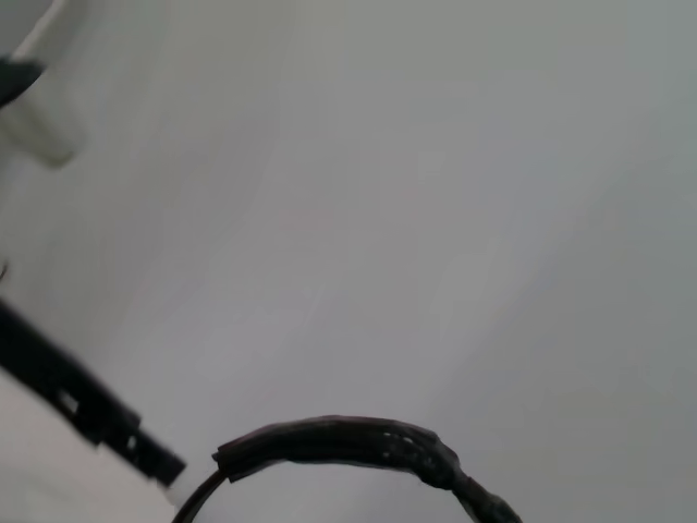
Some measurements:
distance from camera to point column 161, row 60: 860 mm
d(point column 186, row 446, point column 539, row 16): 483 mm
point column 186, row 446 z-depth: 591 mm
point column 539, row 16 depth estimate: 566 mm
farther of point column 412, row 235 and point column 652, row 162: Point column 412, row 235
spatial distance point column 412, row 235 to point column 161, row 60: 492 mm
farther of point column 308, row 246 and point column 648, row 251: Point column 308, row 246
